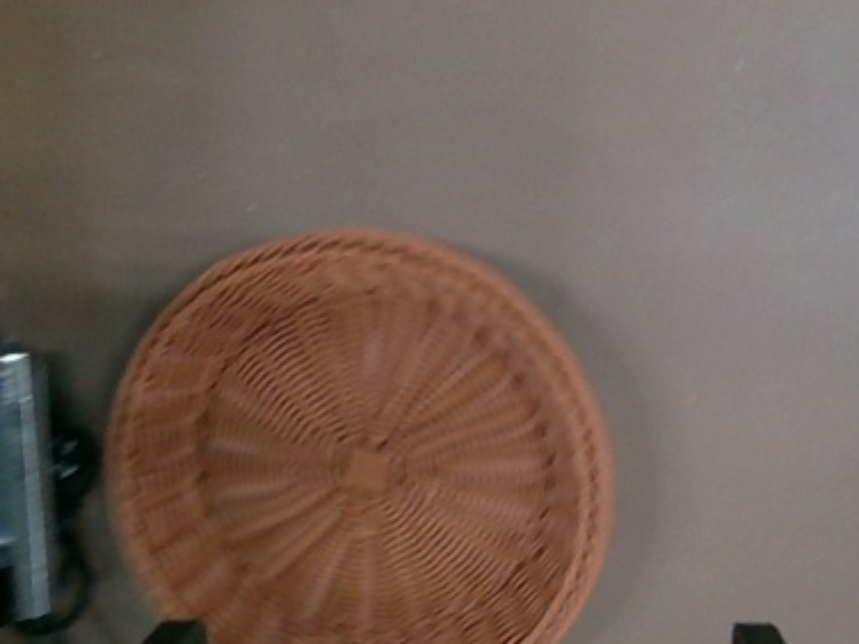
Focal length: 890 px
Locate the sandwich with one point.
I don't see any sandwich in this image.
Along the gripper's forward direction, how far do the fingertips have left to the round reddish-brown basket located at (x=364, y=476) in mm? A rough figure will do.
371 millimeters forward.
